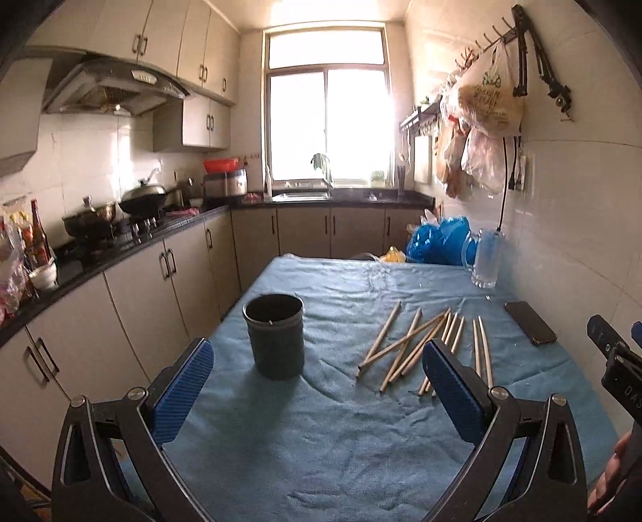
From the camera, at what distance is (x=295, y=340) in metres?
0.31

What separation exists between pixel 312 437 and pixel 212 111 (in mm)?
2190

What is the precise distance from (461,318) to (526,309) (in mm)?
202

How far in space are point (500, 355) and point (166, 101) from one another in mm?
1827

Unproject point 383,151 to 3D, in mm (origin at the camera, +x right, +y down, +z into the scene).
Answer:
(576, -1047, 1971)

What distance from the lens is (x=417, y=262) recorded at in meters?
0.97

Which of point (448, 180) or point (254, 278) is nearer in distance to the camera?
point (448, 180)

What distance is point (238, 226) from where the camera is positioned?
1725mm

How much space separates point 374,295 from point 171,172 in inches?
74.85

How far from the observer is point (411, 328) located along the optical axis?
422 millimetres

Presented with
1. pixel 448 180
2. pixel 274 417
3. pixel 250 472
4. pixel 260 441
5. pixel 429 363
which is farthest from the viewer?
pixel 448 180

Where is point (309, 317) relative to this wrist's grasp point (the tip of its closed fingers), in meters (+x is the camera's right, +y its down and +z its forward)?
(-0.018, 0.058, 0.341)

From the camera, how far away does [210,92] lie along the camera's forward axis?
139.5 cm

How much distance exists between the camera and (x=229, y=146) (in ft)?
6.57

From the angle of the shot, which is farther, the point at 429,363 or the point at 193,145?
the point at 193,145

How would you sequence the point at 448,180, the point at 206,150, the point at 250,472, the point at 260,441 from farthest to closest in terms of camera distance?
the point at 206,150 → the point at 448,180 → the point at 260,441 → the point at 250,472

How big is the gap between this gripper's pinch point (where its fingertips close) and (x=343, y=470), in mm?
185

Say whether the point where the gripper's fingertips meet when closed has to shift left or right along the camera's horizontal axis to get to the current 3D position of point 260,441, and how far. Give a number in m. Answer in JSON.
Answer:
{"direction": "left", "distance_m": 0.065}

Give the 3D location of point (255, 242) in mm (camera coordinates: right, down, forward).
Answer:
(-463, -193, 1757)

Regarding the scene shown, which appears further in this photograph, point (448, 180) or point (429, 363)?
point (448, 180)

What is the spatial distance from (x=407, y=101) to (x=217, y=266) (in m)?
2.03

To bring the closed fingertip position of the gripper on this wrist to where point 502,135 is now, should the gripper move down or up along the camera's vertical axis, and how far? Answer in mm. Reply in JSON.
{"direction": "up", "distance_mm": 469}

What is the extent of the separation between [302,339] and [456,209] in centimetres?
119.2

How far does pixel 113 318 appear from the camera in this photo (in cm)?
67.7

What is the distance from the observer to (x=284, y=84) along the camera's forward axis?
1.85 metres

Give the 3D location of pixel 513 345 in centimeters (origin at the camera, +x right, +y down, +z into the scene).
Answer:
(37.2, 14.6, 34.5)

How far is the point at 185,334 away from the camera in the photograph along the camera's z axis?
1.19 metres
